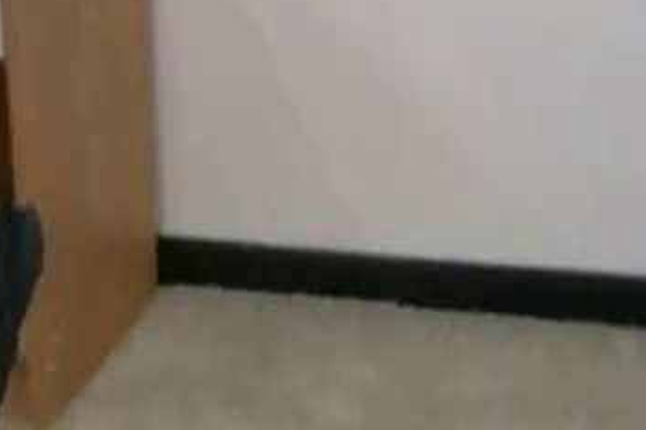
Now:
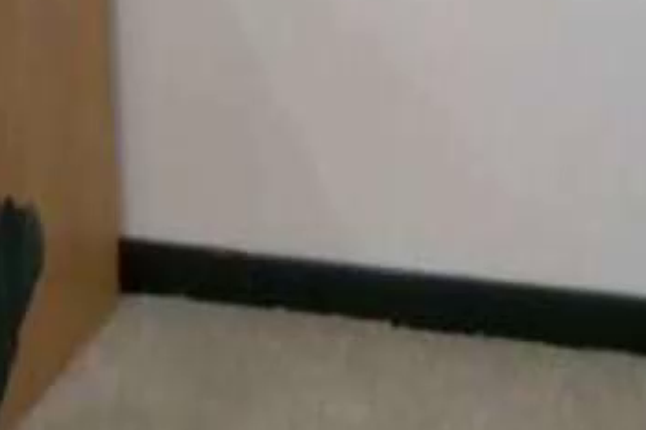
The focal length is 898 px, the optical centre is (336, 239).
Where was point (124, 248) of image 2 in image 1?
[162, 244]
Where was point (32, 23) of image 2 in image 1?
[92, 48]
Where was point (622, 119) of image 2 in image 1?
[592, 120]
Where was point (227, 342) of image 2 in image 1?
[255, 321]
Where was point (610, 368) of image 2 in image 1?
[585, 335]
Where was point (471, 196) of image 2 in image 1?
[464, 191]
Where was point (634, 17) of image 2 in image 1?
[600, 34]
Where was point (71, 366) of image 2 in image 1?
[122, 343]
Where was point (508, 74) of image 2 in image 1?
[494, 85]
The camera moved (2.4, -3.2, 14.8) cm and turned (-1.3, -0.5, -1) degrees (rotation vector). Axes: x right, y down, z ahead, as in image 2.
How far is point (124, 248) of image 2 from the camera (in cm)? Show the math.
Match in image 1: (162, 244)
Lens distortion: small
With the camera's turn undone = (162, 244) rotated by (1.3, 0.5, 1) degrees = (170, 221)
Shift in x = 170 - 124 = 46 px
Pixels from centre = 170 - 336 = -166 px
Depth = (focal length × move right - pixels from centre × move ahead) / shift = (898 × 2.4 - (-166) × 14.8) / 46 = (2155.2 - (-2456.8)) / 46 = 4612 / 46 = 100.3 cm
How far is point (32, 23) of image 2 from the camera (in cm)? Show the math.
Match in image 1: (92, 48)
Lens distortion: small, but non-square pixels can throw off triangulation
Depth ≈ 79.9 cm
